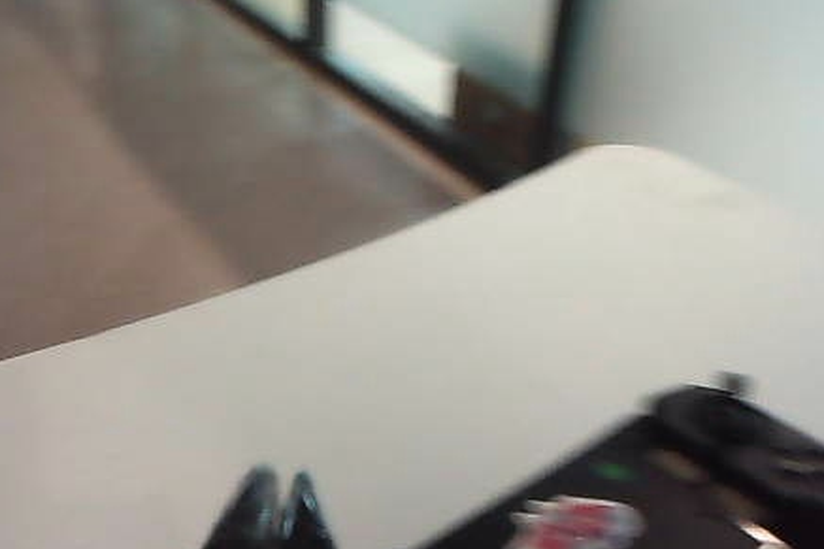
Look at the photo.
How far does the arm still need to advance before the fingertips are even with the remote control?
170 millimeters
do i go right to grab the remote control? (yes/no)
yes
